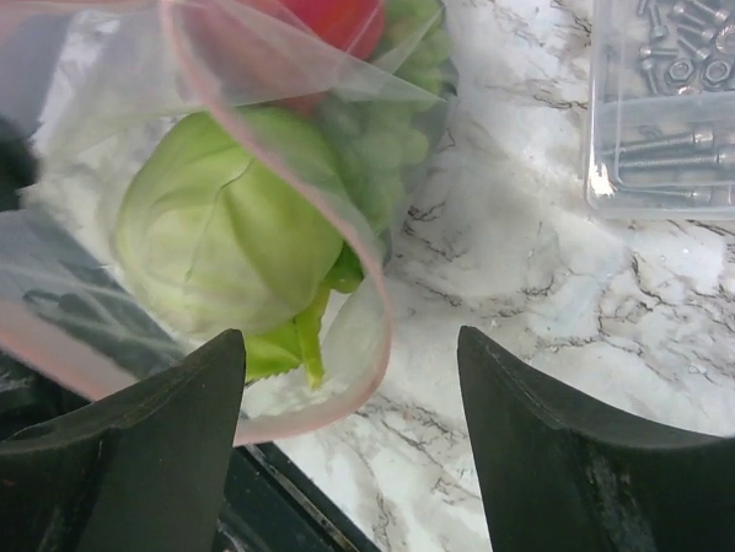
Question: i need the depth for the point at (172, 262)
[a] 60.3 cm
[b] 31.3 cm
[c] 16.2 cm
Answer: [c]

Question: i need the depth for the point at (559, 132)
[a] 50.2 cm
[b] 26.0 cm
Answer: [b]

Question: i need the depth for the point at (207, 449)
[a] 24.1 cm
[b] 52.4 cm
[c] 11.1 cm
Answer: [c]

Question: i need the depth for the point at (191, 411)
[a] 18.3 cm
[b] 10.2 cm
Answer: [b]

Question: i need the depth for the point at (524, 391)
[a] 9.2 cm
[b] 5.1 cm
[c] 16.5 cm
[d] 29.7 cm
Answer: [a]

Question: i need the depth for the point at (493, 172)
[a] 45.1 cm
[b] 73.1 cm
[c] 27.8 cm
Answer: [c]

